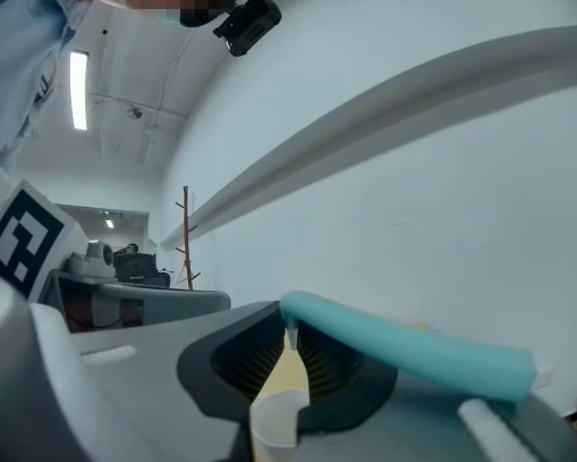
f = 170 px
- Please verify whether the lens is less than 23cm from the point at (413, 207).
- no
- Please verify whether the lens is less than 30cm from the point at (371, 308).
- no
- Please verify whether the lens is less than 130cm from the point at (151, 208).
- no
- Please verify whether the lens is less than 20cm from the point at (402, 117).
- no
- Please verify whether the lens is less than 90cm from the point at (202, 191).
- no
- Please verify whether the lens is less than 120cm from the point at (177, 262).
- no
